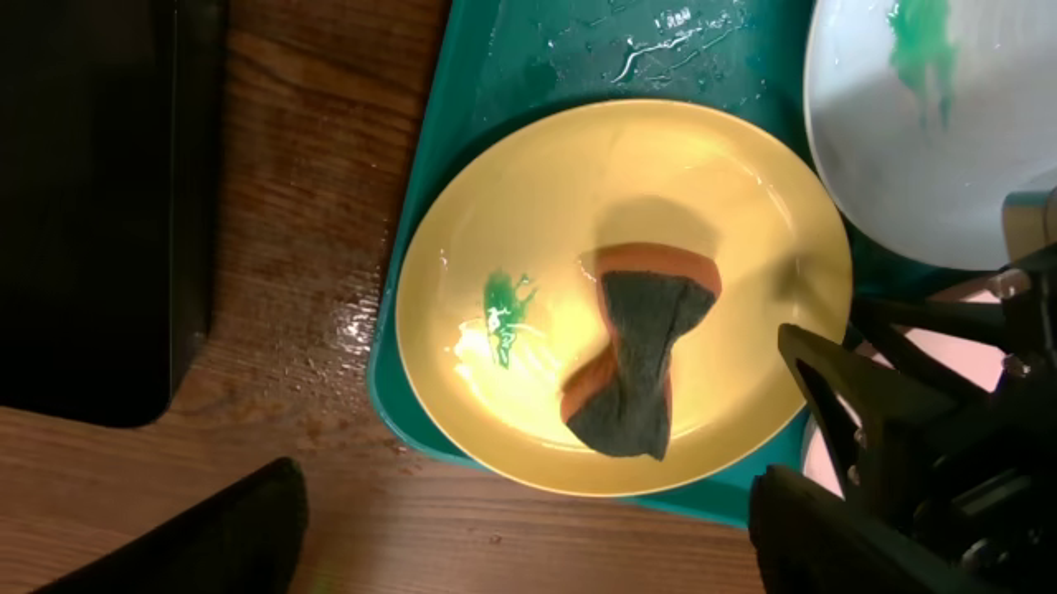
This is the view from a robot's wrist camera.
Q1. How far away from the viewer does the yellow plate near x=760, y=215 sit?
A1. approx. 21.9 centimeters

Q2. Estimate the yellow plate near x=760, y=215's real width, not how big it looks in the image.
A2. approx. 18.7 centimeters

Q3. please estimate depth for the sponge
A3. approx. 21.8 centimeters

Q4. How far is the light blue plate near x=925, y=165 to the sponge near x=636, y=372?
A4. approx. 14.3 centimeters

